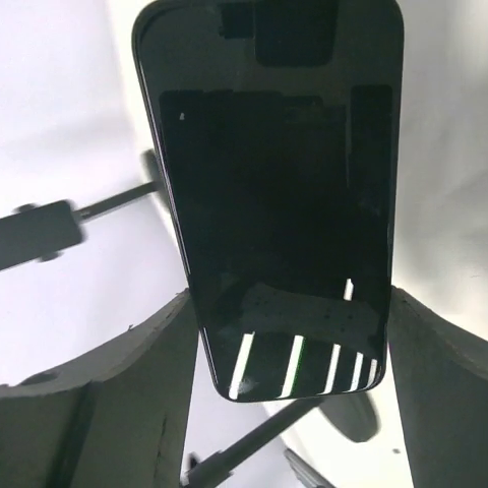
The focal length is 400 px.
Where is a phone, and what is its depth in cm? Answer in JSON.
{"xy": [271, 96], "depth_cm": 10.6}
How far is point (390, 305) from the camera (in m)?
0.134
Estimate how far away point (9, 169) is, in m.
0.658
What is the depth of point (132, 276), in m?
0.944
